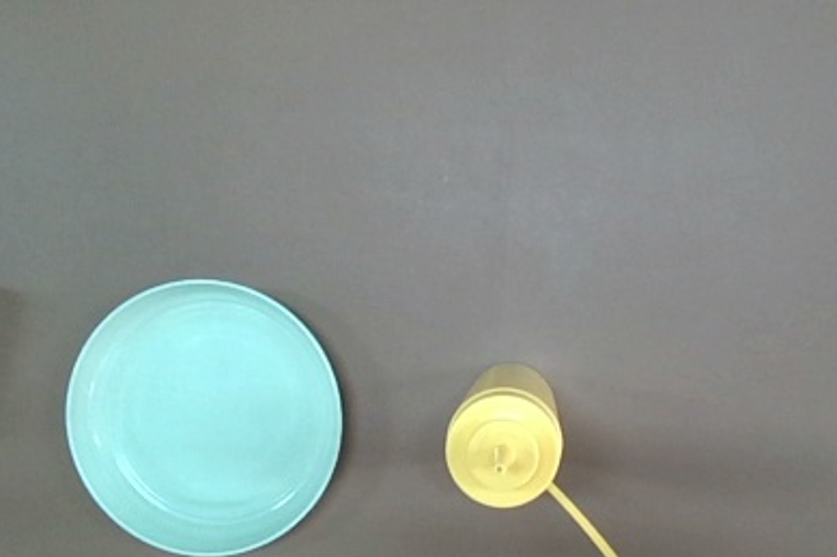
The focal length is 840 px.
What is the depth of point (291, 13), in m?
0.60
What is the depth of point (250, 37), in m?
0.60
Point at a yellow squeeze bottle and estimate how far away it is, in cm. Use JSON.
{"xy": [502, 433], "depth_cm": 43.9}
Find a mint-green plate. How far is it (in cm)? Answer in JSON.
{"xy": [205, 401], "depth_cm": 60.6}
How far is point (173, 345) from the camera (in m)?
0.60
